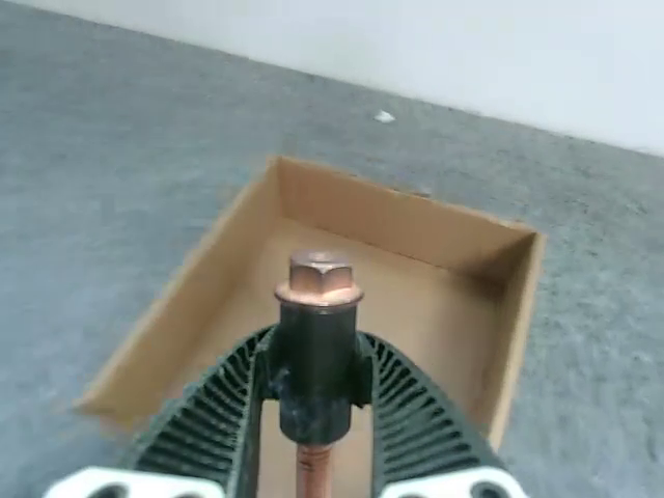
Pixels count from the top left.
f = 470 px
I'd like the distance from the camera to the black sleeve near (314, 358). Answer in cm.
10.9 centimeters
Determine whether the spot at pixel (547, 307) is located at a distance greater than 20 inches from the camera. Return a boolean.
false
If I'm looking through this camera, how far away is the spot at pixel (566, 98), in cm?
32.9 centimeters
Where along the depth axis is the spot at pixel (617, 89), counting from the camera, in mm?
311 millimeters
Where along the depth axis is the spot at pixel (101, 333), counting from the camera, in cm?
25.5 centimeters
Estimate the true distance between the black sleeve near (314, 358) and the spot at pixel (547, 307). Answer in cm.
19.2 centimeters
